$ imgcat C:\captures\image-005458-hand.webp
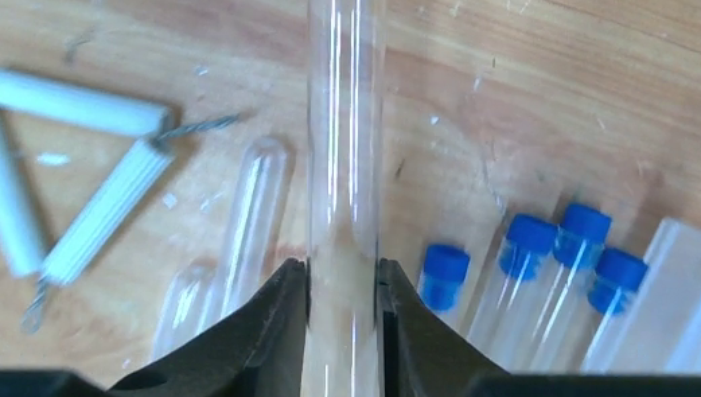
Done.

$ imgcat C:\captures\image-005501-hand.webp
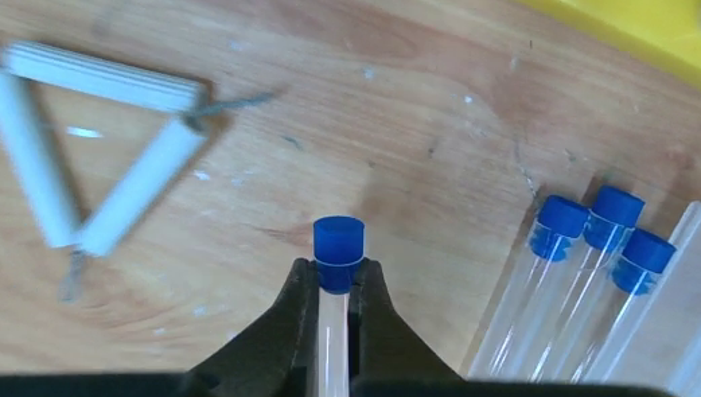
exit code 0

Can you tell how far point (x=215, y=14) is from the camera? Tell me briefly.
Roughly 16.4 cm.

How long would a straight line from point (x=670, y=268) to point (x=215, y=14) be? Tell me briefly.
That's roughly 15.2 cm.

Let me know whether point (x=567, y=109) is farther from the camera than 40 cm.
No.

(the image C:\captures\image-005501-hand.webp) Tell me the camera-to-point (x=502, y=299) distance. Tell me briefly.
Estimated at 17.9 cm.

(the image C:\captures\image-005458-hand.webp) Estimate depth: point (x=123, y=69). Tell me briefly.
Maybe 17.0 cm.

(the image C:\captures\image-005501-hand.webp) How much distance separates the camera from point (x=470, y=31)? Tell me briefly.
Depth: 15.9 cm.

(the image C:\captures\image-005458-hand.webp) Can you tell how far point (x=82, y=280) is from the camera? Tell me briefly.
Roughly 18.4 cm from the viewpoint.

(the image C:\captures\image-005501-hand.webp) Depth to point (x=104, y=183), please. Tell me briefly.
18.1 cm.

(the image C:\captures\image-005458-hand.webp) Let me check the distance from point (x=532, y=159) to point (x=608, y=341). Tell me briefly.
Somewhere around 5.9 cm.

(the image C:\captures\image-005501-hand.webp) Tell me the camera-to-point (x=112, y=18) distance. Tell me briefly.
I'd say 16.7 cm.

